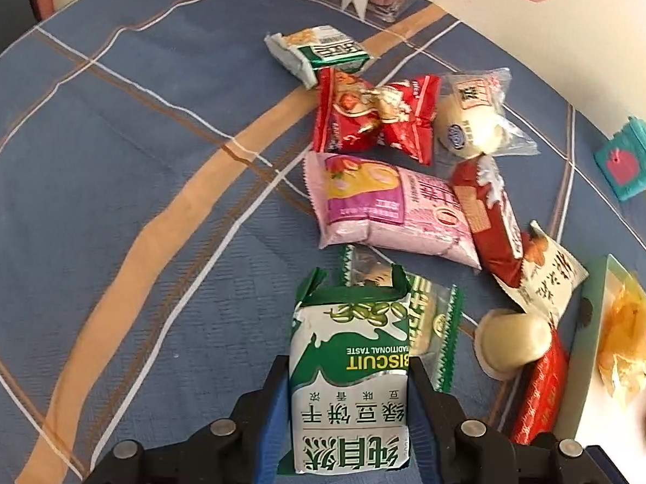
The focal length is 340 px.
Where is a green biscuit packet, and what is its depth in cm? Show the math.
Position in the image: (351, 344)
Endpoints: (289, 369), (407, 370)
Apparent size = sqrt((407 - 289)**2 + (370 - 369)**2) = 118 px
Physical size ~ 3.9 cm
Depth = focal length * physical size / apparent size = 340 * 3.9 / 118 = 11.2 cm
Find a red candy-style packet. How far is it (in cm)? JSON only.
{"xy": [478, 184], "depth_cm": 17.7}
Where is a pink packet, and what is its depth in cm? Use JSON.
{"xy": [378, 204], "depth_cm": 16.5}
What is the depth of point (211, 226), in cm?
17.6
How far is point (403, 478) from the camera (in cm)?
16.0
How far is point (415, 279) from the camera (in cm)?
17.7
